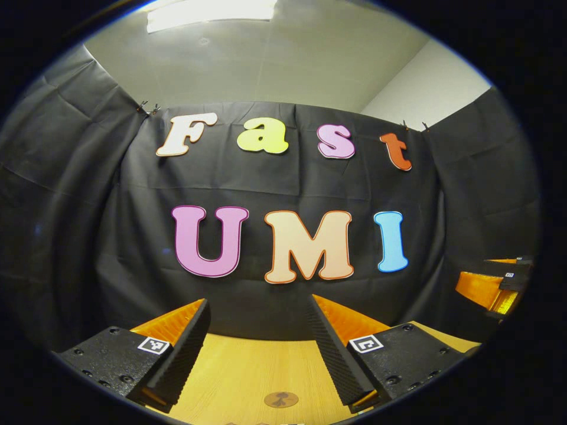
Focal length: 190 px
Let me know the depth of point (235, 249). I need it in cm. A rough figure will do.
It's 64 centimeters away.

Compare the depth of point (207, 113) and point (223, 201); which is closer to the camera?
Point (223, 201) is closer.

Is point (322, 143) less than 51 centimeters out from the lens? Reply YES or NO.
NO

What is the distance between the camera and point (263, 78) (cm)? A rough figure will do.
I'd estimate 172 centimeters.

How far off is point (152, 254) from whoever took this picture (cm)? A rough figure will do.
Roughly 60 centimeters from the viewpoint.

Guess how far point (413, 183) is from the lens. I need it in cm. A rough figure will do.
It's about 80 centimeters away.

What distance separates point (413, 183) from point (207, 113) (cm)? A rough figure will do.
I'd say 120 centimeters.

